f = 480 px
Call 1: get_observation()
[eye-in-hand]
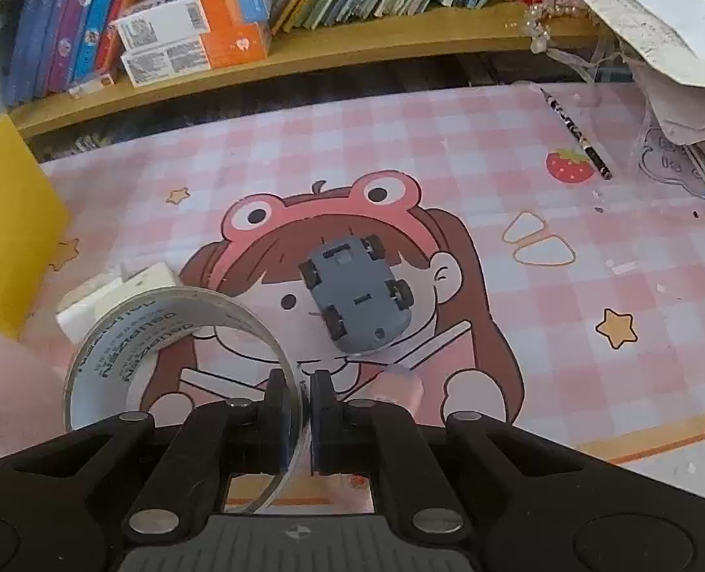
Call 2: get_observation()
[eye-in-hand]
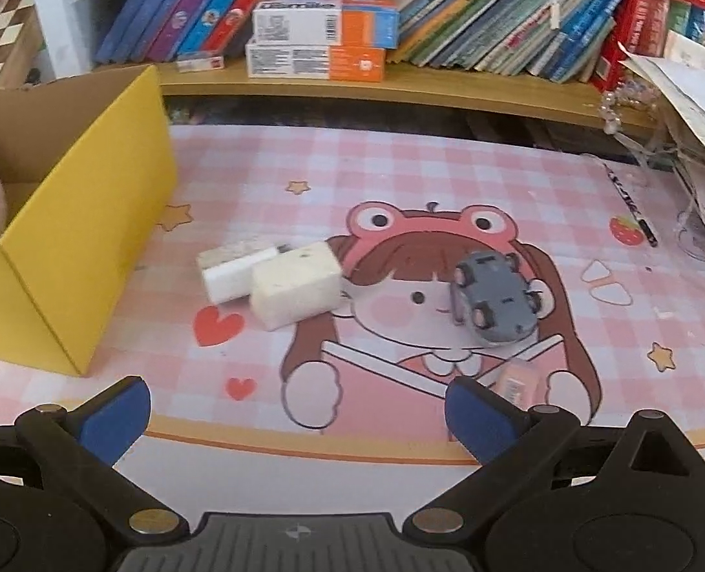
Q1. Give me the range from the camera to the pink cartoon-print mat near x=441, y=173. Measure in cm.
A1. 43.4 cm

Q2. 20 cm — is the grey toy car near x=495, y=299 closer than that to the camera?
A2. no

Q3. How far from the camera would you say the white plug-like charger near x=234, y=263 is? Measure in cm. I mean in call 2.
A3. 29.6 cm

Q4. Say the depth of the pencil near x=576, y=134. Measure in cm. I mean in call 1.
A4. 34.1 cm

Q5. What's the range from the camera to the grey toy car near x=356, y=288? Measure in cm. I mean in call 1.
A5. 23.1 cm

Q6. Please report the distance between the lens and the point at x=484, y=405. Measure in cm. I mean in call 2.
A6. 11.4 cm

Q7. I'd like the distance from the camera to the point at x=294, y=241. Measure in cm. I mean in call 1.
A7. 31.6 cm

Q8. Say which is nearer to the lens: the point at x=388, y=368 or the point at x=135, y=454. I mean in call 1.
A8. the point at x=135, y=454

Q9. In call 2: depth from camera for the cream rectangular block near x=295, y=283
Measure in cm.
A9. 28.3 cm

